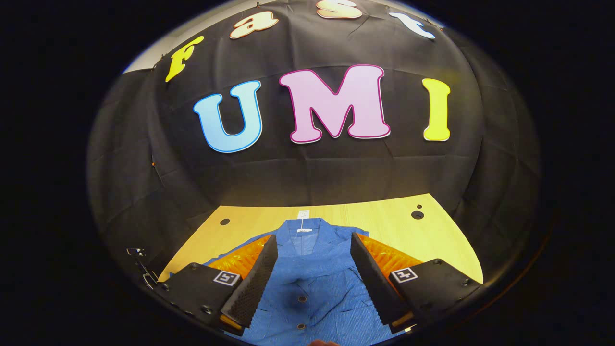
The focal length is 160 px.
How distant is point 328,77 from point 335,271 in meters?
0.64

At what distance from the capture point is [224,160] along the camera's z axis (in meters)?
0.60

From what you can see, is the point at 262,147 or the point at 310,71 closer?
the point at 310,71

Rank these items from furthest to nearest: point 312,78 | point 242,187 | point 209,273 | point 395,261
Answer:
point 242,187 → point 312,78 → point 395,261 → point 209,273

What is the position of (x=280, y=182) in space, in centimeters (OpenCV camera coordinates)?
(-12.2, 2.1, 64.0)

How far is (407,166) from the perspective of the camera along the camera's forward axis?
0.52 m

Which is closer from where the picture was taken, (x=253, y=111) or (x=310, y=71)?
(x=310, y=71)

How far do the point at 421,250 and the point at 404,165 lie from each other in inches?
14.54

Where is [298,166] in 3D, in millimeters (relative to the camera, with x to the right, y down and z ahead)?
(-44, -50, 590)

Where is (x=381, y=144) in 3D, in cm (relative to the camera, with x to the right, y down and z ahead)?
(25.7, -13.6, 49.3)

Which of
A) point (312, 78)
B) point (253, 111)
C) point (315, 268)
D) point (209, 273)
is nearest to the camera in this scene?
point (209, 273)

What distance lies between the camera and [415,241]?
36.1cm

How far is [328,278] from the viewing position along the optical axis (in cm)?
30.3

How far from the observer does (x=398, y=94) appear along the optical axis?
1.238ft

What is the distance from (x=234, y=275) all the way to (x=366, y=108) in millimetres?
540

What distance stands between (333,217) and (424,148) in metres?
0.49

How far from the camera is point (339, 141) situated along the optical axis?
51.1 cm

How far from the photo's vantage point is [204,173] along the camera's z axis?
64.1 cm

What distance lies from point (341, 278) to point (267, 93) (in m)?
0.67

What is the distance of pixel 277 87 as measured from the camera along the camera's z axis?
426mm

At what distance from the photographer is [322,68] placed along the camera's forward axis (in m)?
0.37

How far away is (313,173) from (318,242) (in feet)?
0.97

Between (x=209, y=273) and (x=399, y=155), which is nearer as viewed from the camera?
(x=209, y=273)
